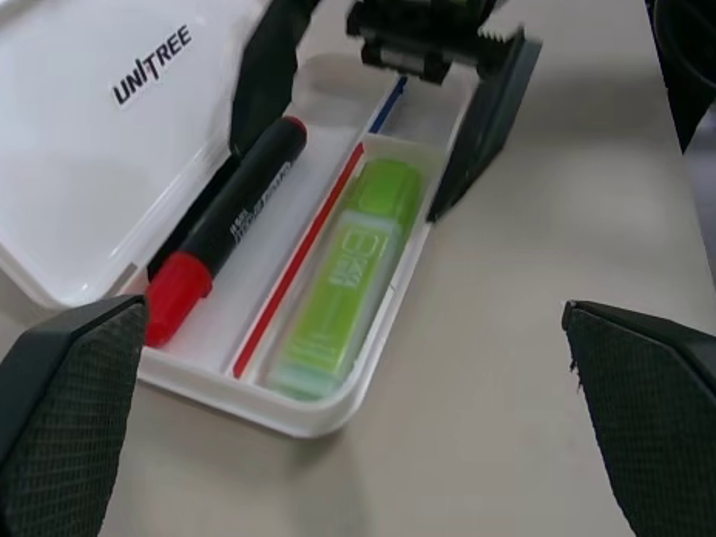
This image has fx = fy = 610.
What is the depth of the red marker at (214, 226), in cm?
21.7
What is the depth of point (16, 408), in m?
0.064
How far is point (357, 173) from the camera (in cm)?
25.7
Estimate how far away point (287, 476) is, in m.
0.178
